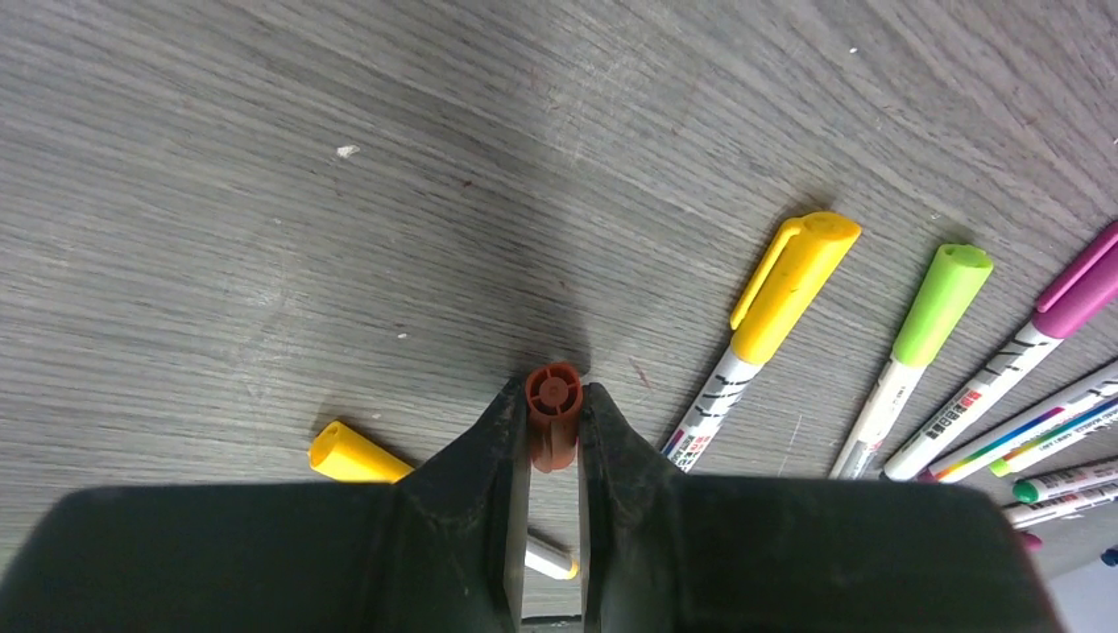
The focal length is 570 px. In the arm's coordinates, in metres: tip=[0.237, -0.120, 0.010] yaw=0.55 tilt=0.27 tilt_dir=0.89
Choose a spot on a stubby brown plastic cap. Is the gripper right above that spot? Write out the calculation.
Stubby brown plastic cap: at (553, 391)
Going straight down, the gripper lands at: (549, 388)
Gap right in the picture ≈ -0.002 m
Gap up in the picture ≈ 0.013 m
Picture right, in the arm's axes = (cos(yaw), sin(yaw)) = (cos(0.55), sin(0.55)) = (0.853, 0.523)
Picture up, in the arm's axes = (-sin(yaw), cos(yaw)) = (-0.523, 0.853)
Move = gap right · picture right + gap up · picture up = -0.002 · (0.853, 0.523) + 0.013 · (-0.523, 0.853) = (-0.009, 0.010) m
Target = tip + move = (0.237, -0.120) + (-0.009, 0.010) = (0.228, -0.110) m
Distance to move = √((-0.009)² + 0.010²) = 0.013 m
Lined up (within 0.02 m)? 0.013 < 0.02, so yes
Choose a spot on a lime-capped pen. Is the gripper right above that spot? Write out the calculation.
Lime-capped pen: at (939, 303)
Going straight down, the gripper lands at: (549, 388)
Gap right in the picture ≈ 0.103 m
Gap up in the picture ≈ 0.017 m
Picture right, in the arm's axes = (cos(yaw), sin(yaw)) = (cos(0.55), sin(0.55)) = (0.853, 0.523)
Picture up, in the arm's axes = (-sin(yaw), cos(yaw)) = (-0.523, 0.853)
Move = gap right · picture right + gap up · picture up = 0.103 · (0.853, 0.523) + 0.017 · (-0.523, 0.853) = (0.079, 0.068) m
Target = tip + move = (0.237, -0.120) + (0.079, 0.068) = (0.316, -0.052) m
Distance to move = √(0.079² + 0.068²) = 0.104 m
Lined up (within 0.02 m)? 0.104 ≥ 0.02, so no
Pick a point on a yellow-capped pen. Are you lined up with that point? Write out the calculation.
Yellow-capped pen: at (791, 284)
Going straight down, the gripper lands at: (549, 388)
Gap right in the picture ≈ 0.054 m
Gap up in the picture ≈ 0.034 m
Picture right, in the arm's axes = (cos(yaw), sin(yaw)) = (cos(0.55), sin(0.55)) = (0.853, 0.523)
Picture up, in the arm's axes = (-sin(yaw), cos(yaw)) = (-0.523, 0.853)
Move = gap right · picture right + gap up · picture up = 0.054 · (0.853, 0.523) + 0.034 · (-0.523, 0.853) = (0.028, 0.057) m
Target = tip + move = (0.237, -0.120) + (0.028, 0.057) = (0.265, -0.063) m
Distance to move = √(0.028² + 0.057²) = 0.064 m
Lined up (within 0.02 m)? 0.064 ≥ 0.02, so no
